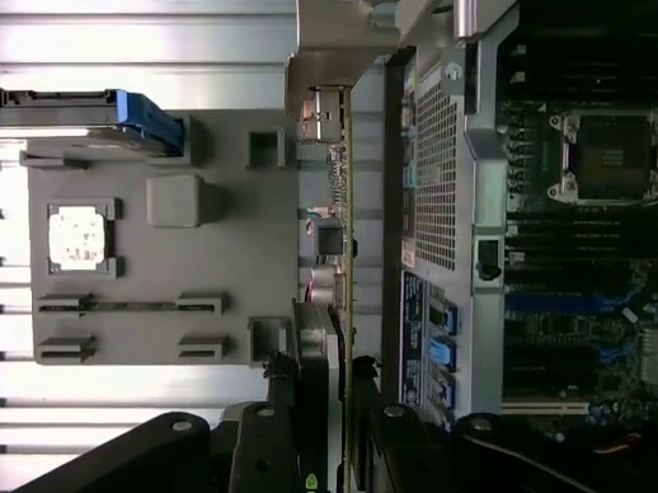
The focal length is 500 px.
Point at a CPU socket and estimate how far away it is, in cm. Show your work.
Location: (614, 149)
Edge pixels: (608, 205), (610, 111)
Span in pixels = √((610 - 608)² + (205 - 111)²) = 94 px
Physical span ≈ 7.4 cm
Depth = focal length · physical span / span in pixels = 500 · 7.4 / 94 = 39.4 cm
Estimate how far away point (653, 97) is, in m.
0.390
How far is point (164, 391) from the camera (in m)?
0.422
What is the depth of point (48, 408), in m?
0.424
